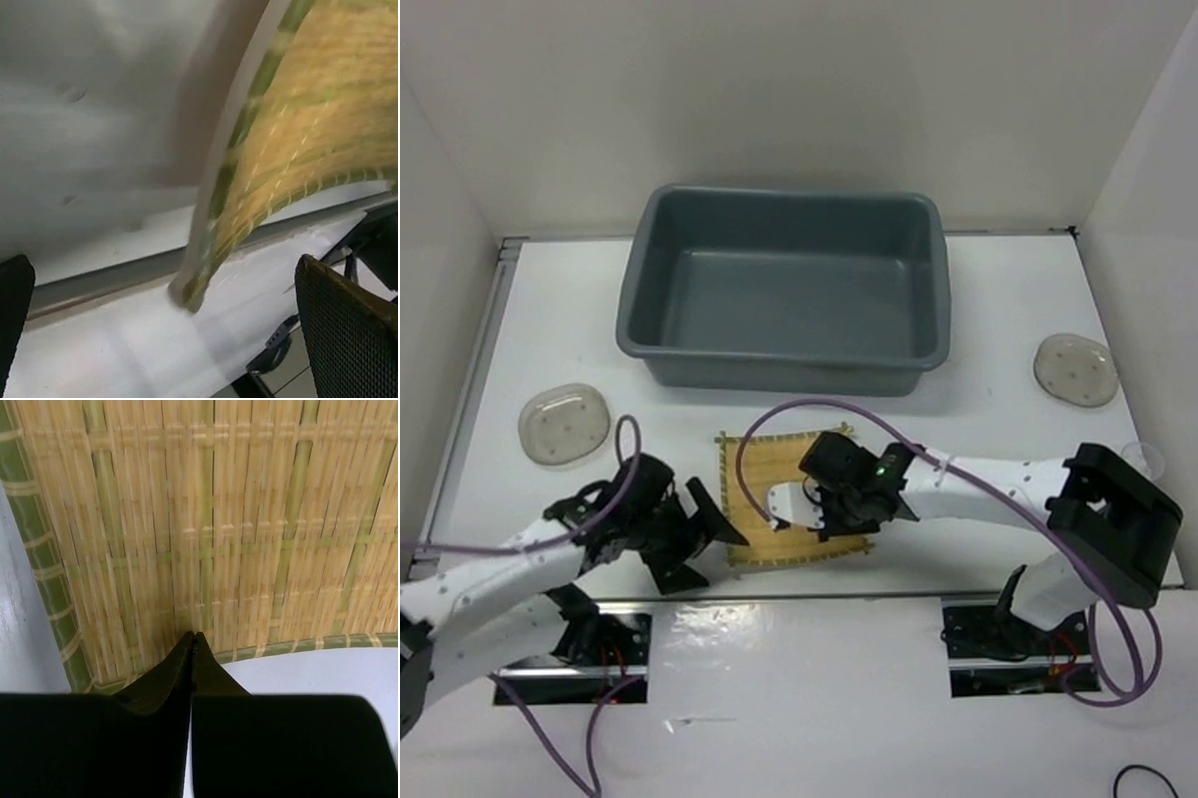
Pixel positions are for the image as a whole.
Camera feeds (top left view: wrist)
The metal rail at <108, 275> closer than 63 mm to the fingertips?
=> yes
